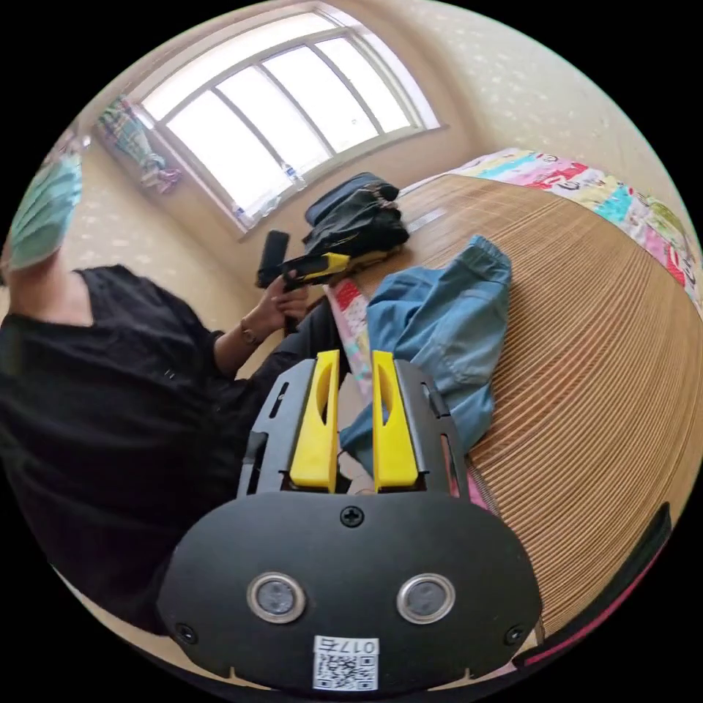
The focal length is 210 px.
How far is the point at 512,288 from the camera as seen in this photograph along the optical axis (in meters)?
0.277

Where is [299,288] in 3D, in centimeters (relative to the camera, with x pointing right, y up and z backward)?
(-9.7, 13.2, -36.2)

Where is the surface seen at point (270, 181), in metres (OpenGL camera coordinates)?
(-0.567, 1.236, -1.039)

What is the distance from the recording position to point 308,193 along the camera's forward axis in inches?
42.82

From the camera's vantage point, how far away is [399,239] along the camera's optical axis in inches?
16.87

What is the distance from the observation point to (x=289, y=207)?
3.654 feet

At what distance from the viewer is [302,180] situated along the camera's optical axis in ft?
3.381

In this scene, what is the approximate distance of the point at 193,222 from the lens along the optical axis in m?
0.942

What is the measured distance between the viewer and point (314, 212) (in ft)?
1.966

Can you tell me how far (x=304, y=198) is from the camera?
1102 mm

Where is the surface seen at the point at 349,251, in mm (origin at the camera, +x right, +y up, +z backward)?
(-6, 251, -440)

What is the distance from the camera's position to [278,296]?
0.358 m
